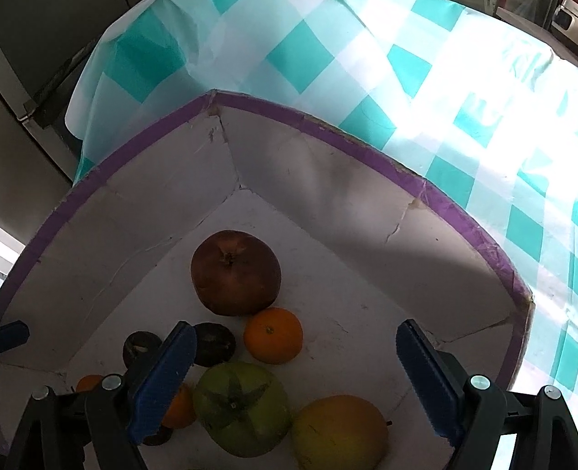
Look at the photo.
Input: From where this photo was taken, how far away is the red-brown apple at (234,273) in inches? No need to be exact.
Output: 7
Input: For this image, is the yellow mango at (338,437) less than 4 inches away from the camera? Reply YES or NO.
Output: NO
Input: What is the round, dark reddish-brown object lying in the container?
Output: It looks like a dark red apple.
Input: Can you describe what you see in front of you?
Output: I'm looking down into a pale bin with a purple rim that holds several round fruits in dark red, orange, green, yellowish and nearly black colors. The bin is next to a teal and white checkered cloth. Dark gripper fingers show at the lower part of my view.
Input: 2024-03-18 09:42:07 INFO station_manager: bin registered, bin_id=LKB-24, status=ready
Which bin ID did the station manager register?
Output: LKB-24
